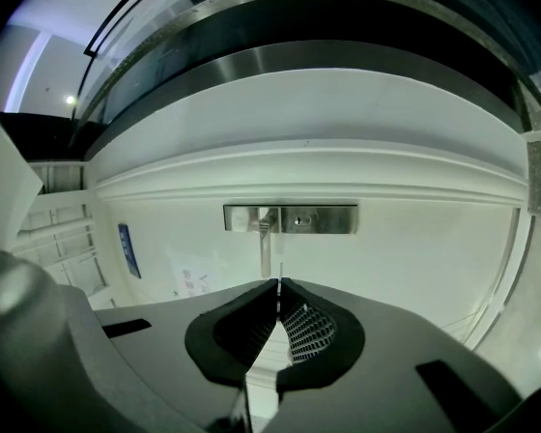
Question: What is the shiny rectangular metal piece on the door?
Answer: It is a plate that holds the door's lever handle and lock.

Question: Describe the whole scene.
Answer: A wide-angle view shows a white door with a shiny metal plate holding a lever handle and a keyhole. Gripper fingers with dark tips reach in from the bottom edge. White panelled surfaces appear at the left, and a small blue sign is on the left part of the view.

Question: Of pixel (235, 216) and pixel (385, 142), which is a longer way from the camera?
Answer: pixel (235, 216)

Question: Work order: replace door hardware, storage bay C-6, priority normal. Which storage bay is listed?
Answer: The storage bay listed is C-6.

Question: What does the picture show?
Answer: A gripper with dark fingertips is in front of a white door with a metal lever handle and a lock.

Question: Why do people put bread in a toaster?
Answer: They do it to make the bread warm, brown and crisp.

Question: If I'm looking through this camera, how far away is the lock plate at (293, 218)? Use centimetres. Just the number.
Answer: 33.1

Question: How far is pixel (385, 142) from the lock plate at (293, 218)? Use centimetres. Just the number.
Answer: 24.6

